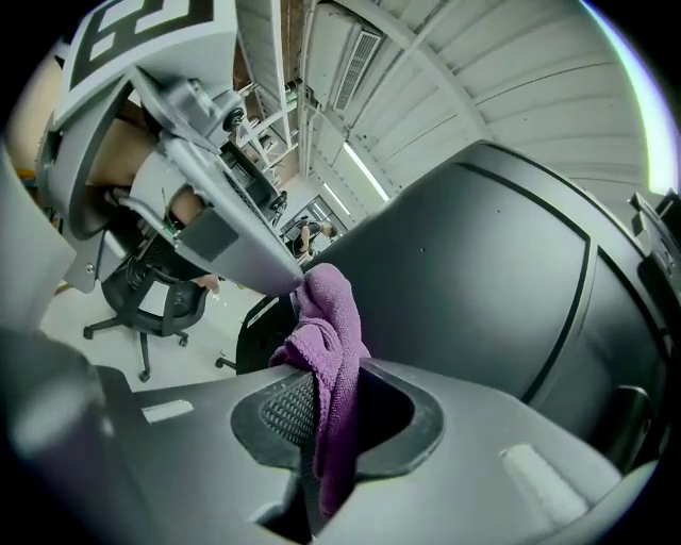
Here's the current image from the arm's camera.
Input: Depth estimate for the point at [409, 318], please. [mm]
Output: That's 136 mm.
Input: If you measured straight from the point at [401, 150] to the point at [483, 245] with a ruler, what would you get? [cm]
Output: About 245.3 cm, straight-line.
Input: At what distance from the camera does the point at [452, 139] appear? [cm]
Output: Approximately 113.9 cm.
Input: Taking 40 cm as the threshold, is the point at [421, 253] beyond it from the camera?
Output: no
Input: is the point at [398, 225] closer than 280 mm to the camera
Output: yes
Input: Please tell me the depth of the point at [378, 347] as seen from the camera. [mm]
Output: Roughly 137 mm from the viewpoint.
